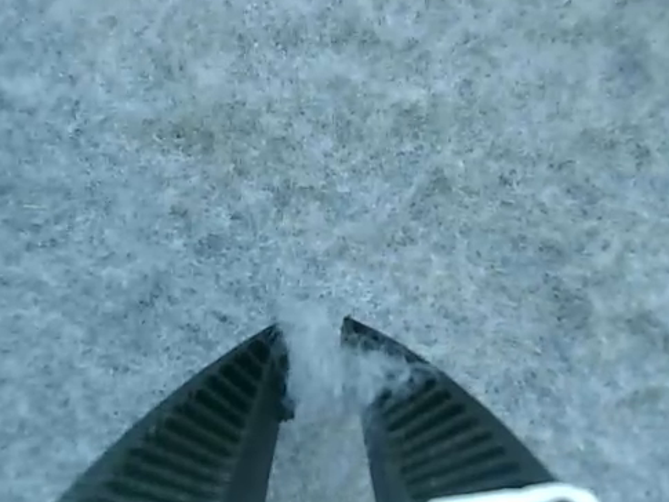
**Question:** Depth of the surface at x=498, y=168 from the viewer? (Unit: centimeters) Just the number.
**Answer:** 13.7

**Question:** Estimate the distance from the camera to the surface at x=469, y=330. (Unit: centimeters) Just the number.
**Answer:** 13.4

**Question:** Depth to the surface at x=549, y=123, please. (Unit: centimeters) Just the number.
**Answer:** 13.7

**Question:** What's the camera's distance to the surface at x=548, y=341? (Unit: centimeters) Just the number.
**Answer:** 13.3

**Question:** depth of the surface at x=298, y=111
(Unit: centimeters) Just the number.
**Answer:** 14.0

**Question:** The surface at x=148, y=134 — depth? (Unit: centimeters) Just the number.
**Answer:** 14.1

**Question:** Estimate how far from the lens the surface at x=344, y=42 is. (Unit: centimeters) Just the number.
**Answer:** 14.1

